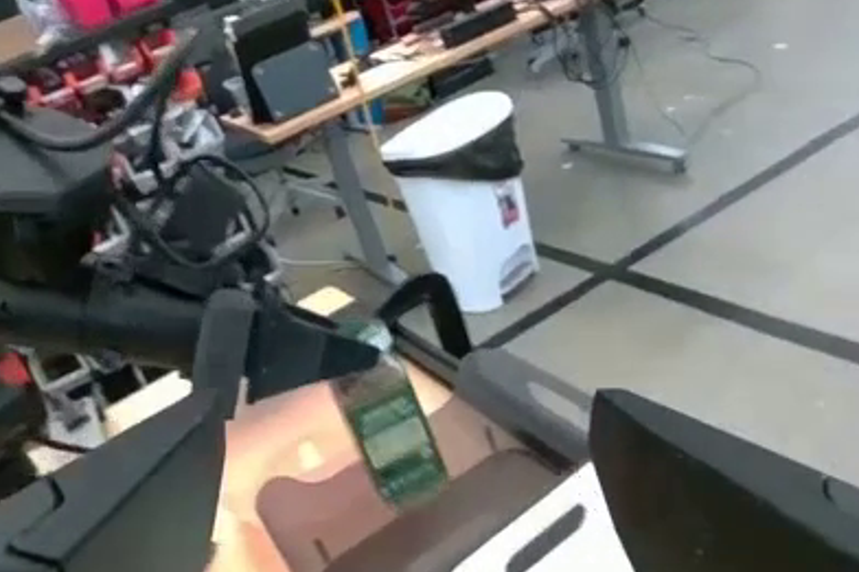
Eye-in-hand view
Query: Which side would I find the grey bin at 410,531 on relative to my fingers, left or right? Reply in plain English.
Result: Right.
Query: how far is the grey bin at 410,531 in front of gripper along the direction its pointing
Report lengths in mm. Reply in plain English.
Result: Roughly 296 mm ahead of the tips.
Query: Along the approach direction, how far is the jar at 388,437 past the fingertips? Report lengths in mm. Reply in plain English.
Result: 253 mm forward.
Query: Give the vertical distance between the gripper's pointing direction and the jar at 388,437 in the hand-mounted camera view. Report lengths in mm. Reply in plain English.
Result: Around 160 mm down, I think.
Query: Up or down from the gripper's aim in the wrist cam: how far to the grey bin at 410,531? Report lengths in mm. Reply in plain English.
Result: 260 mm down relative to the gripper axis.
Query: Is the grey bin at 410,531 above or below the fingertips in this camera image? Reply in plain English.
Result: In the camera image, the grey bin at 410,531 is below the fingertips.
